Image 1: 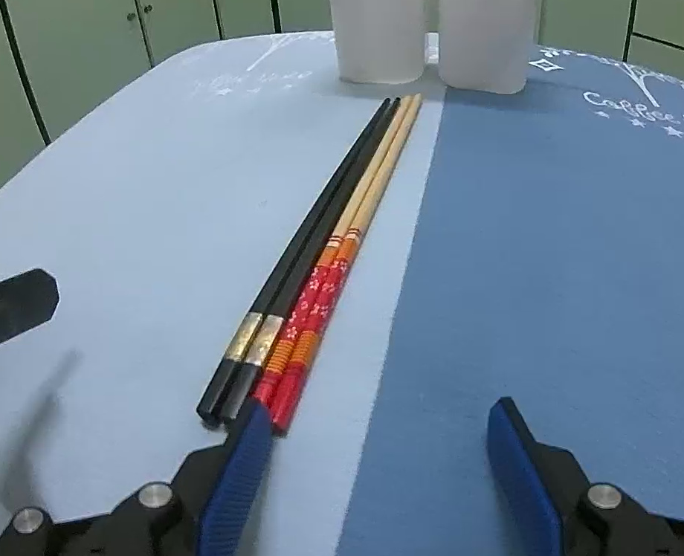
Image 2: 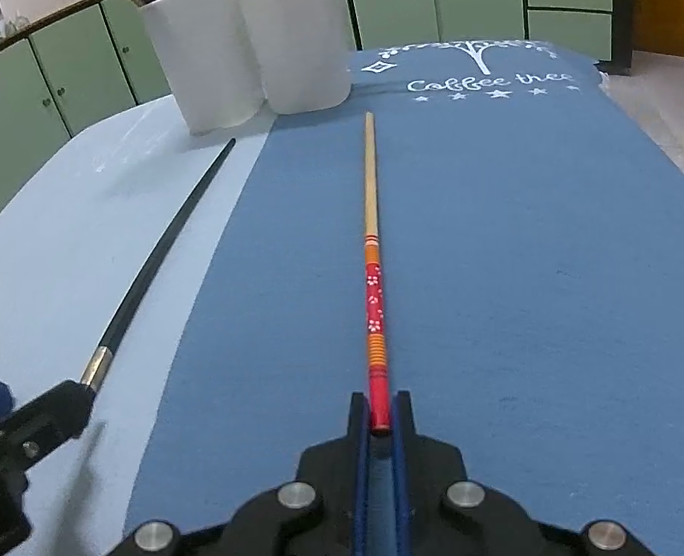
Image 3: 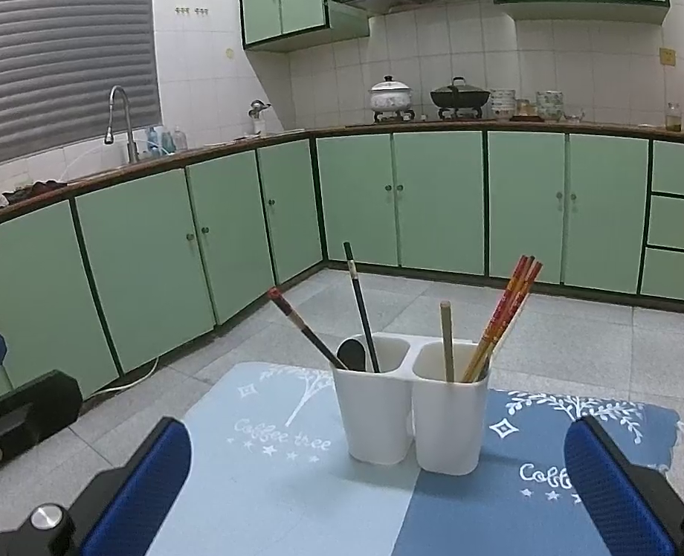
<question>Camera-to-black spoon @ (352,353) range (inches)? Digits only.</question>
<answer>17.9</answer>
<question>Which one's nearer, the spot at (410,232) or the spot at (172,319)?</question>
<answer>spot at (172,319)</answer>
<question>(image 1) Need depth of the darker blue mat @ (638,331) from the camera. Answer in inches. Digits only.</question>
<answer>5.4</answer>
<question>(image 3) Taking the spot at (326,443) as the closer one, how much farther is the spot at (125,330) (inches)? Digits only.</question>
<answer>41.6</answer>
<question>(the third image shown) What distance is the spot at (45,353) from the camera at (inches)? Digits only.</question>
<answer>50.8</answer>
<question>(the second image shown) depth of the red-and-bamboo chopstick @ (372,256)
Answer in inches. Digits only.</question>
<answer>7.1</answer>
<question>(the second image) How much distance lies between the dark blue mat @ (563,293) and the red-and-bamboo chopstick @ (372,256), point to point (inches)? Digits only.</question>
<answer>3.0</answer>
